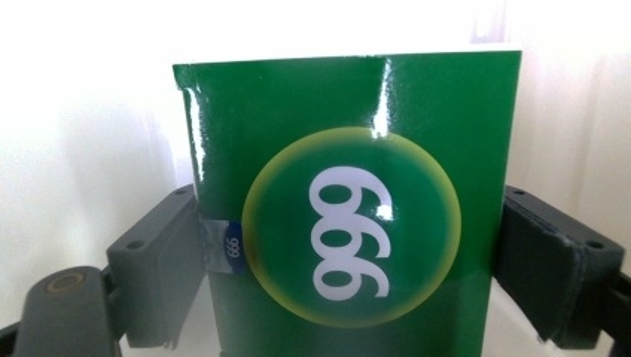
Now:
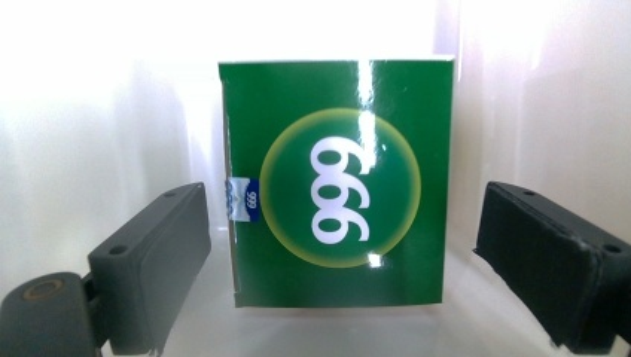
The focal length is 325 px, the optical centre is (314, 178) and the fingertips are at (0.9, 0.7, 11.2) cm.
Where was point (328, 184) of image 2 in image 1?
[334, 229]
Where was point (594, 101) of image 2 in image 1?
out of view
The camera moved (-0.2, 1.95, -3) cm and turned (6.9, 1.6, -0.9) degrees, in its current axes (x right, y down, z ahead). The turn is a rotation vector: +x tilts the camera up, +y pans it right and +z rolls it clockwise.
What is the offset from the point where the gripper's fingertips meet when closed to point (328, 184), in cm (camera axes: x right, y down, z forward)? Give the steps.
In image 1: (334, 229)
Lens distortion: small
Without the rotation = (334, 229) rotated by (-6.9, -1.6, 0.9) degrees = (324, 270)
Shift in y = 270 − 184 = 86 px
Pixels from centre = 270 − 178 = 92 px
Depth = (focal length × move down − pixels from centre × move ahead) / shift = (325 × 1.95 − 92 × (-3)) / 86 = (633.75 − (-276)) / 86 = 909.75 / 86 = 10.6 cm
Right of the camera = (x − centre x) × depth / focal length = (328 − 314) × 10.6 / 325 = 0.5 cm
Down from the camera = (y − centre y) × depth / focal length = (184 − 178) × 10.6 / 325 = 0.2 cm
Offset = (right, down, depth) − fingertips = (0.5, 0.2, 10.6) − (0.9, 0.7, 11.2) = (-0.4, -0.5, -0.6) cm
Between the fingers? yes
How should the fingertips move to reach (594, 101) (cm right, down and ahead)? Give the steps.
In image 1: out of view, so can't triangulate
Estimated depth ≈ 18.0 cm
Right of the camera ≈ 15.7 cm
Down from the camera ≈ -4.3 cm
Offset = (right, down, depth) − fingertips = (15.7, -4.3, 18.0) − (0.9, 0.7, 11.2) = (14.8, -5.0, 6.8) cm
Between the fingers? no
